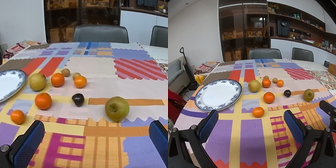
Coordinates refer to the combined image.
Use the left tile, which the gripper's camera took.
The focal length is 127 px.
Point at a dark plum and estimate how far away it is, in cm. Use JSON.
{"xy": [78, 99], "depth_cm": 27.6}
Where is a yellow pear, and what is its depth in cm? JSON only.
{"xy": [37, 81], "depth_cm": 30.9}
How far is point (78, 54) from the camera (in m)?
0.574
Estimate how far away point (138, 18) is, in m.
1.091
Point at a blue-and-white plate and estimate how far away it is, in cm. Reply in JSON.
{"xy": [0, 87], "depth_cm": 33.3}
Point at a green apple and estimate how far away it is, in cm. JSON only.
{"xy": [117, 108], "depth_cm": 23.2}
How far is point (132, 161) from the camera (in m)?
0.174
